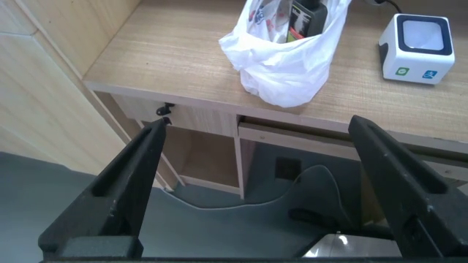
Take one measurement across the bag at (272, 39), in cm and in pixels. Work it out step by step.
Actual span ≈ 16.5 cm
Opposite edges: (233, 28), (332, 58)
Span in the image = √((332 - 233)² + (58 - 28)²) = 103 px
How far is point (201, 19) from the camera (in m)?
0.560
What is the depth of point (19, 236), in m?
1.027
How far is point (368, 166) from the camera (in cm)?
11.1
